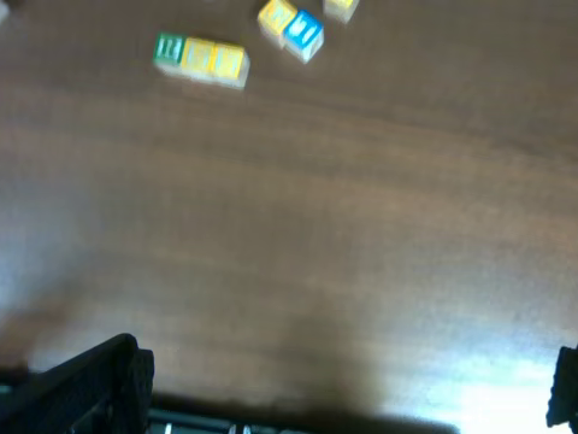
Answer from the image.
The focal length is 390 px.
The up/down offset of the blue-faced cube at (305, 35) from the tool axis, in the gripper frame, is 0.074 meters up.
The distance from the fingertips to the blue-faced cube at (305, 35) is 0.380 meters.
